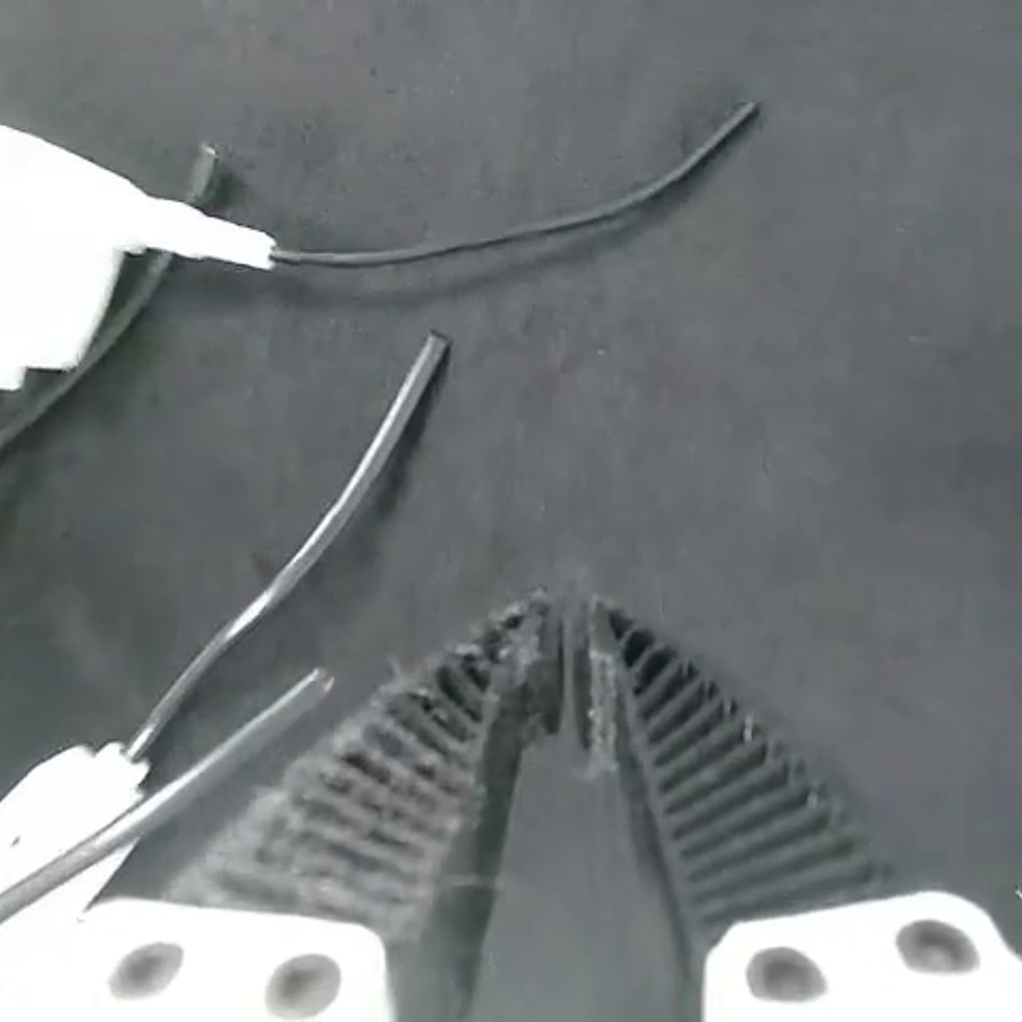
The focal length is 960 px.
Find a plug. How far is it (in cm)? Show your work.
Location: (52, 222)
Edge pixels: (55, 369), (133, 185)
Span in the image = √((133 - 55)² + (369 - 185)²) = 200 px
True span ≈ 4.8 cm
Depth = focal length × true span / span in the image = 960 × 4.8 / 200 = 23.0 cm
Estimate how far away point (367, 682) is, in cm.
24.3
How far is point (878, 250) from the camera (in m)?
0.24
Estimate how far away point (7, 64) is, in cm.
23.3
